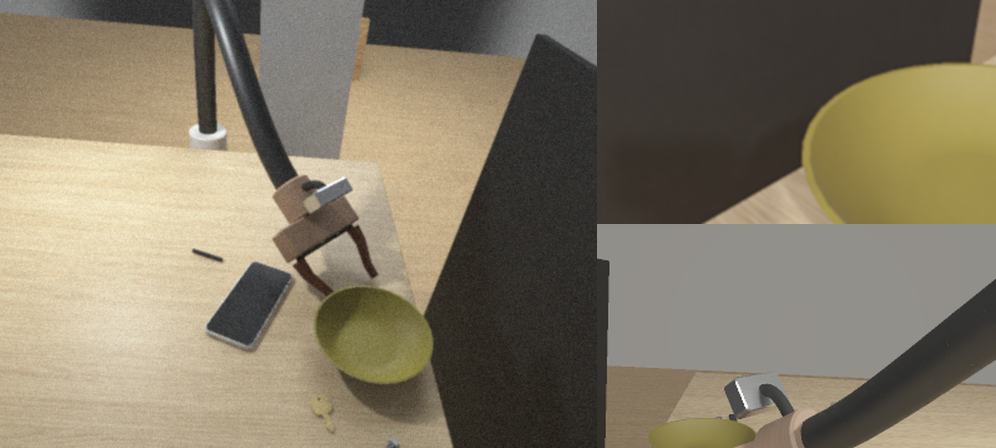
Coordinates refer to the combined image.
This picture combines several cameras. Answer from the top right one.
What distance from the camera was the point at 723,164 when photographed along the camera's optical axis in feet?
1.718

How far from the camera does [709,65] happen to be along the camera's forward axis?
46.8 cm

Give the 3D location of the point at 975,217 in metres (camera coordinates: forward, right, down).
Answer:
(0.172, 0.078, 0.046)

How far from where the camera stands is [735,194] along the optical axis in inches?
21.74

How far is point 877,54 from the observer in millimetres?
639

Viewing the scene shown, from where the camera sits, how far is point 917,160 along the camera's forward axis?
0.694 feet

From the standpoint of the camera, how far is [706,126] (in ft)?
1.610

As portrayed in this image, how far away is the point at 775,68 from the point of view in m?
0.526

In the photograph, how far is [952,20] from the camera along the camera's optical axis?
74.1 centimetres

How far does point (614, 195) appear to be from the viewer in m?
0.448
